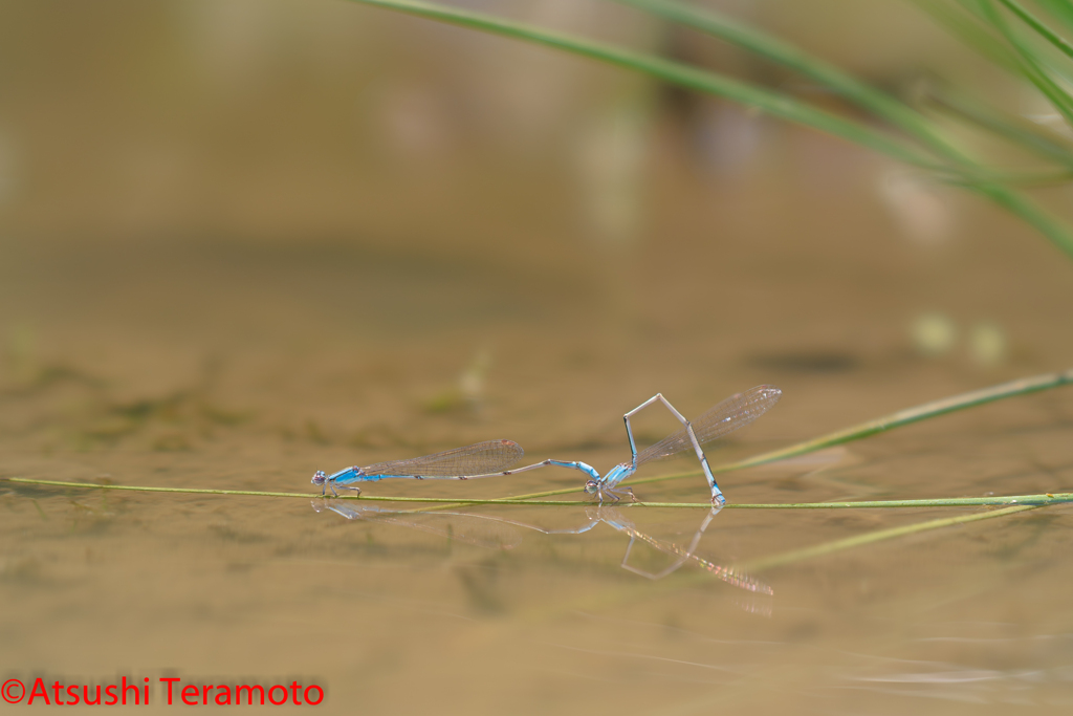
how big is the damselfly pair in tandem near column 595, row 482 lengthwise
5.4 cm
The damselfly pair in tandem near column 595, row 482 is how far from the camera?
11.2 cm
